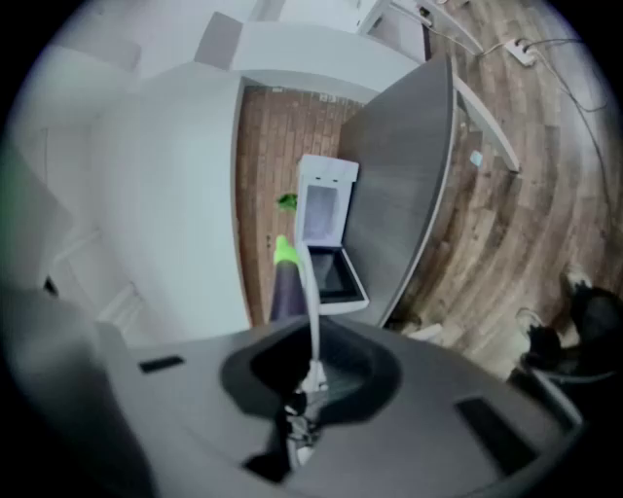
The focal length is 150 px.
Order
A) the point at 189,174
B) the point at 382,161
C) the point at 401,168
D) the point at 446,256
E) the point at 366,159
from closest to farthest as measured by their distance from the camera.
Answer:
the point at 401,168
the point at 382,161
the point at 366,159
the point at 189,174
the point at 446,256

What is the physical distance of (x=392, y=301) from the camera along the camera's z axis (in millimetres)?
379

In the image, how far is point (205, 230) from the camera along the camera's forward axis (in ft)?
2.808

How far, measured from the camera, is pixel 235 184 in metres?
0.839

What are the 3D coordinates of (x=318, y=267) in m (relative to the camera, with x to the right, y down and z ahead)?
(0.020, 0.094, 0.626)

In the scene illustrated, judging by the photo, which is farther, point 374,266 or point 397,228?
point 374,266

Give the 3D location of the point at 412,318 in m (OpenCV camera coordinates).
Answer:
(0.822, 0.608, 1.017)

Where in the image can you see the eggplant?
(287,283)

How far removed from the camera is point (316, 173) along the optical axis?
1.838ft

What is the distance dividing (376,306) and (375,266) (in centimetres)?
13.6

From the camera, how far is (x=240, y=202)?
948mm

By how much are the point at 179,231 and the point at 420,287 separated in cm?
187.0

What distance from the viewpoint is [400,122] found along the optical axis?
0.314 metres

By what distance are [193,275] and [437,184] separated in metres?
1.501

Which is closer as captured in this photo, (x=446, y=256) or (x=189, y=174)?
(x=189, y=174)

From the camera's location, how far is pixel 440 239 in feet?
2.799

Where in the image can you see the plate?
(312,291)

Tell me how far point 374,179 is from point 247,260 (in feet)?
3.505

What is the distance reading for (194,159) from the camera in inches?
25.98
